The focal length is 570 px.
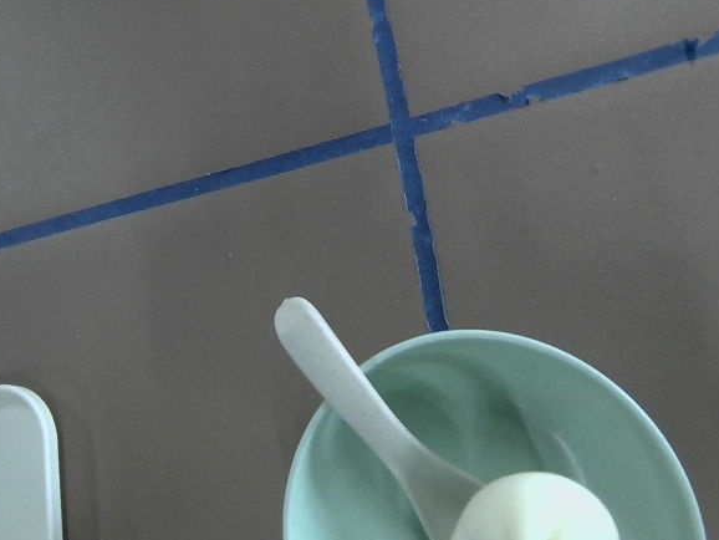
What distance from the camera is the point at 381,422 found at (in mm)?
214

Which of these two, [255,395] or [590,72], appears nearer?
[590,72]

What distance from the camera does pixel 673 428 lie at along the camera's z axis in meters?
0.230

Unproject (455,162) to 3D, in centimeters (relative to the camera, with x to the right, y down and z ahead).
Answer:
(4.5, -5.0, 26.8)

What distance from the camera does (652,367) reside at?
0.234 m

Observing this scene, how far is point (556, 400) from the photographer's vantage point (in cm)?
22.0

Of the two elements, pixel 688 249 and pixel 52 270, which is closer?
pixel 688 249

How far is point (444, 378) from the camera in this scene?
230mm

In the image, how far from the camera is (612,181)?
24.7 cm

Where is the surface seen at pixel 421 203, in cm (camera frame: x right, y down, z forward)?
(2.9, -3.1, 27.1)

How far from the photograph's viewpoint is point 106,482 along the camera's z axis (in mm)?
304

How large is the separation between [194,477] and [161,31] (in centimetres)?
24.6

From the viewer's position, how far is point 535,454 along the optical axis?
9.19 inches

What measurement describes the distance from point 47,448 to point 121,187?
0.146 m

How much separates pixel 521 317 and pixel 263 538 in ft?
0.522

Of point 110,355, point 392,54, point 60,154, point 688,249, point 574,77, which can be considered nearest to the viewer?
point 688,249

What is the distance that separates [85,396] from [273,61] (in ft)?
0.680

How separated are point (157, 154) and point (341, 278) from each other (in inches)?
5.15

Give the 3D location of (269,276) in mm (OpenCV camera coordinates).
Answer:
(-45, 3, 290)

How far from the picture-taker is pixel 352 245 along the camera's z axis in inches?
10.95

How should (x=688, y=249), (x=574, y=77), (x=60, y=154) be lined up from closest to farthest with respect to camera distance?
(x=688, y=249) < (x=574, y=77) < (x=60, y=154)

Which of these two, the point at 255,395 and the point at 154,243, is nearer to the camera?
the point at 255,395

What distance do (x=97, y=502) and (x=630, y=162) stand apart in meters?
0.309
